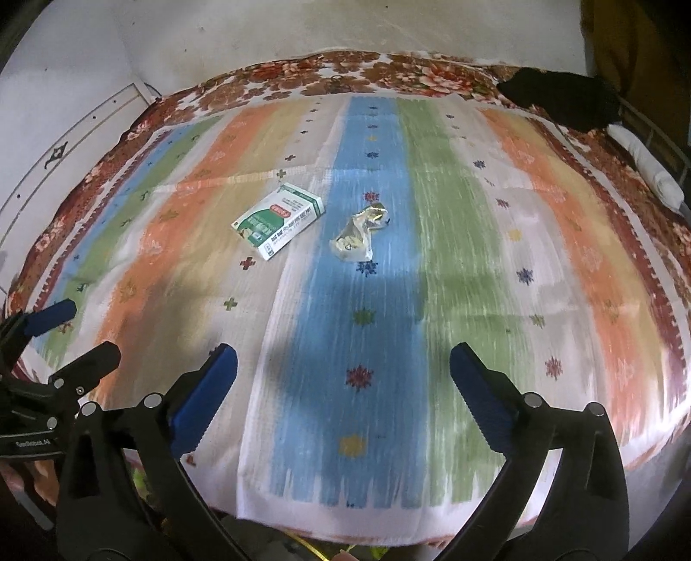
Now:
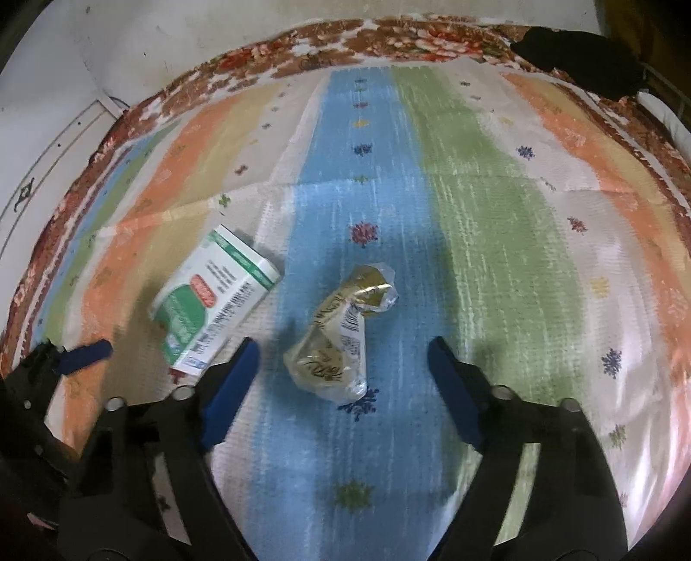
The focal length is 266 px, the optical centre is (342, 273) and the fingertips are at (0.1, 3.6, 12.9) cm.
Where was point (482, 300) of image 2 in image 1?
[435, 231]
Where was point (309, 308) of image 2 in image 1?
[340, 227]
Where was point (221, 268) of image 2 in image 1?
[292, 201]
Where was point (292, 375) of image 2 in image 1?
[332, 250]
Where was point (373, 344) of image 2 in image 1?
[374, 242]
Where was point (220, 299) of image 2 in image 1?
[293, 214]
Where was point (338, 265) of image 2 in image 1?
[356, 209]
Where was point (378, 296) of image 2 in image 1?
[379, 214]
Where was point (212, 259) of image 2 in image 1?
[285, 197]
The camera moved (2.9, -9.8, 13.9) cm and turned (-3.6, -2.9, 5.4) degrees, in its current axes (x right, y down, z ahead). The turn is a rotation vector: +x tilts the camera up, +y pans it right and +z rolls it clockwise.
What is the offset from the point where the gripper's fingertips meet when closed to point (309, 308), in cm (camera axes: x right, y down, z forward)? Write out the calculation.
Match in image 1: (340, 227)
Lens distortion: small
With the camera's turn undone = (340, 227) rotated by (3.6, 2.9, -5.4) degrees = (348, 209)
Parallax in y = 209 - 308 = -99 px
Pixels from centre = 209 - 273 = -64 px
Depth = (focal length * move down - pixels from centre * move ahead) / parallax = (266 * (-9.8) - (-64) * 13.9) / (-99) = (-2606.8 - (-889.6)) / (-99) = -1717.2 / (-99) = 17.3 cm
Right of the camera = (x - centre x) * depth / focal length = (309 - 342) * 17.3 / 266 = -2.1 cm
Down from the camera = (y - centre y) * depth / focal length = (308 - 273) * 17.3 / 266 = 2.3 cm
From the fingertips = (right, down, depth) - fingertips = (-2.1, 2.3, 17.3) - (0.1, 3.6, 12.9) = (-2.2, -1.3, 4.4) cm
Between the fingers? no
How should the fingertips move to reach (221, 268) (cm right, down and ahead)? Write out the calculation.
Match in image 1: (292, 201)
Lens distortion: small
With the camera's turn undone = (292, 201) rotated by (3.6, 2.9, -5.4) degrees = (298, 188)
Parallax in y = 188 - 268 = -80 px
Pixels from centre = 188 - 273 = -85 px
Depth = (focal length * move down - pixels from centre * move ahead) / parallax = (266 * (-9.8) - (-85) * 13.9) / (-80) = (-2606.8 - (-1181.5)) / (-80) = -1425.3 / (-80) = 17.8 cm
Right of the camera: about -8.8 cm
Down from the camera: about -0.3 cm
From the fingertips = (right, down, depth) - fingertips = (-8.8, -0.3, 17.8) - (0.1, 3.6, 12.9) = (-8.9, -3.9, 4.9) cm
Between the fingers? no
